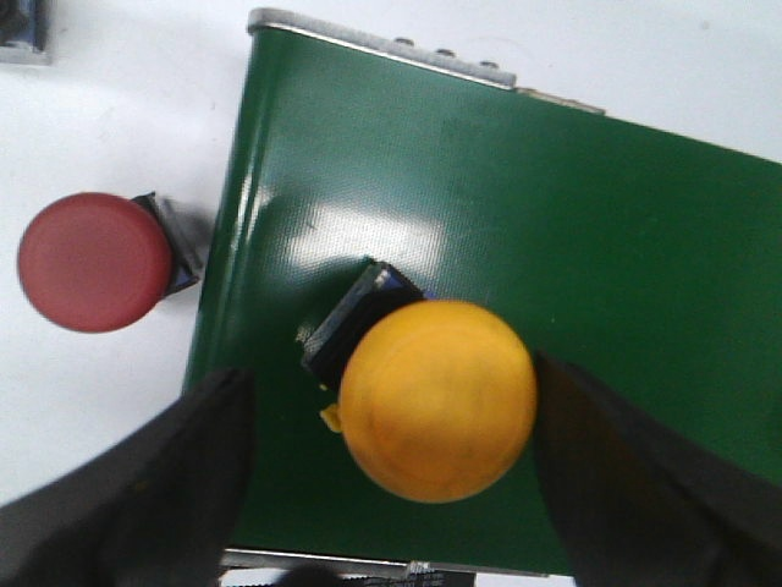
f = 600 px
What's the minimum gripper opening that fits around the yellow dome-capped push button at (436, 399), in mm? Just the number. 43
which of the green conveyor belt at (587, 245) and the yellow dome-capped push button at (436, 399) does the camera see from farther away green conveyor belt
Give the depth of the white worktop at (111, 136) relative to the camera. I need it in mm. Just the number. 230
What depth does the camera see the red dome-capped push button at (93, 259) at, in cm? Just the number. 16
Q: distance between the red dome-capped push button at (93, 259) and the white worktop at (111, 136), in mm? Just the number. 87
